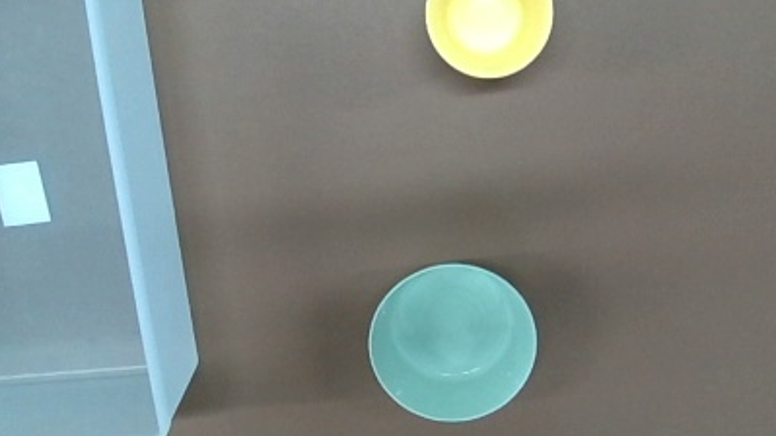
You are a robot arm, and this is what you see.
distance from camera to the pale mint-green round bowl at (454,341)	58.7 centimetres.
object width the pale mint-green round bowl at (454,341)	12.3 centimetres.
